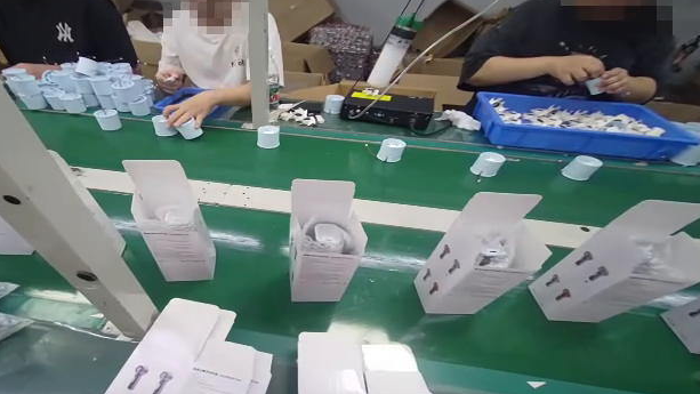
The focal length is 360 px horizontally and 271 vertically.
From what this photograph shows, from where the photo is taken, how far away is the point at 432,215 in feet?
2.409

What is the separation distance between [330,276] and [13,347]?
43.3 centimetres

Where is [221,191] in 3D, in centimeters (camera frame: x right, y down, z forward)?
(-25.9, -1.5, 70.0)

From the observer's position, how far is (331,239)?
42.7 cm

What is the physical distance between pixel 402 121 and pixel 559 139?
1.240 feet

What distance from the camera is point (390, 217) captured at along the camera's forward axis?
719mm

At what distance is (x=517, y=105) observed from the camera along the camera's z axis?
121.9 centimetres

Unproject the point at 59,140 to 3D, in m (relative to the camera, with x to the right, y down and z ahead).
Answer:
(-1.024, -0.270, 1.146)

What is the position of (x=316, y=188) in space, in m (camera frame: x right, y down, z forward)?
(-0.038, -0.011, 0.398)

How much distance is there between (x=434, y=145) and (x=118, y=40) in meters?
1.163

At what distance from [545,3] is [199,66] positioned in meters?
1.027

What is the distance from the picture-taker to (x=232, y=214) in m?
0.660

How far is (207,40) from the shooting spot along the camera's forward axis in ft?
3.663

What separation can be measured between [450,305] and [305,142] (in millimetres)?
614

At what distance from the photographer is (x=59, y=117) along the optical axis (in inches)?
43.95

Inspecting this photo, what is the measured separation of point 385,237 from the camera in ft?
6.149

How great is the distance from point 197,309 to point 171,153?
0.670 metres

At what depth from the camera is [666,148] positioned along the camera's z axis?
1.019 meters
